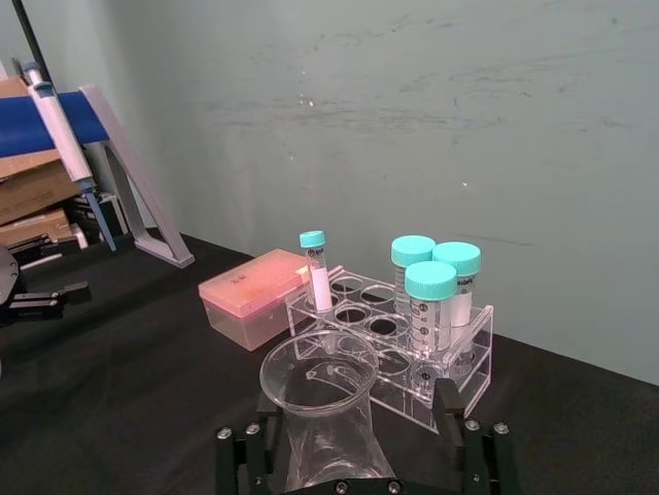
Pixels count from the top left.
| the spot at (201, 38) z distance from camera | 37.2 in. |
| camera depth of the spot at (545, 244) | 23.8 in. |
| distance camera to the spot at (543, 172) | 22.4 in. |
